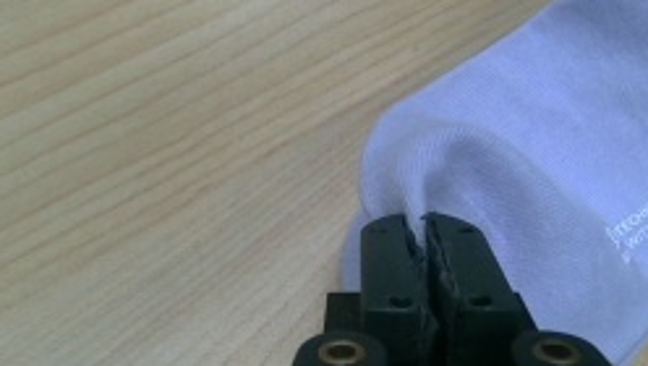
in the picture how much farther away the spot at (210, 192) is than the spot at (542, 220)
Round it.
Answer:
4 centimeters
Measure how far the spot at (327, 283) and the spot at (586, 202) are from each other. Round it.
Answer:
8 centimeters
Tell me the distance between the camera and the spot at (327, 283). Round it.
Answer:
16 centimeters
